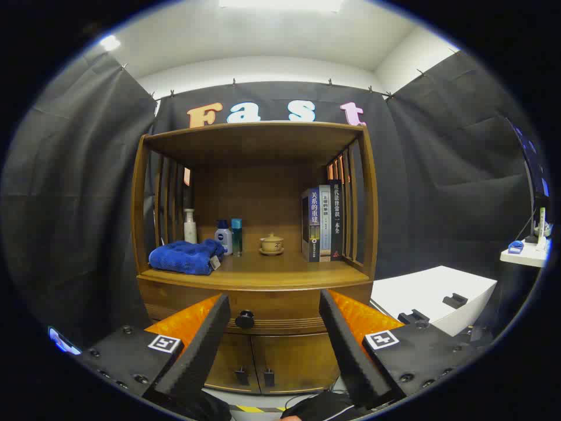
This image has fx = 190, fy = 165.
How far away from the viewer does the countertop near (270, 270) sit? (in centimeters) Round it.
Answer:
47 centimetres
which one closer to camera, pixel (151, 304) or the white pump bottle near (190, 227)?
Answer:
Pixel (151, 304)
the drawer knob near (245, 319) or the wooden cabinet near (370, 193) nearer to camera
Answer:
The drawer knob
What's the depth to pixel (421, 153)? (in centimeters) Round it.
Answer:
98 centimetres
